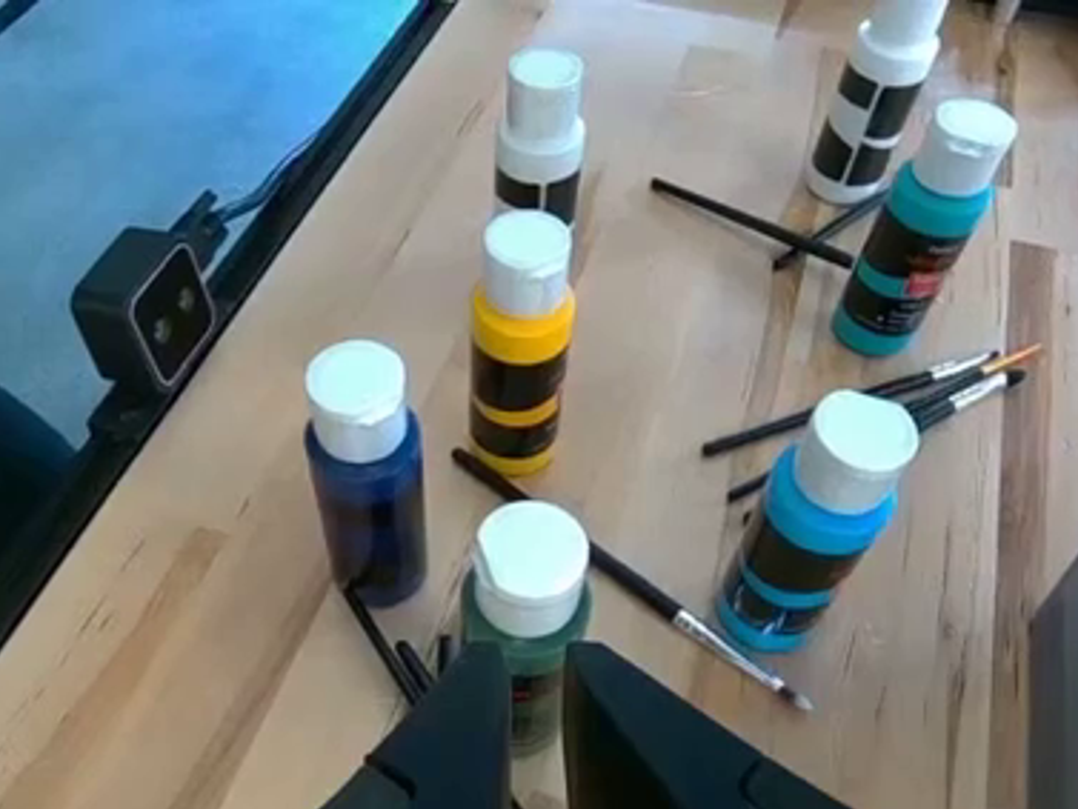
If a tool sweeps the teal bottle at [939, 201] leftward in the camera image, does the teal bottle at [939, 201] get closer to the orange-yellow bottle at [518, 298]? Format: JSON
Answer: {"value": "yes"}
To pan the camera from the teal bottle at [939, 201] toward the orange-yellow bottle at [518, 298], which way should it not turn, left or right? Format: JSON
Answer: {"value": "right"}
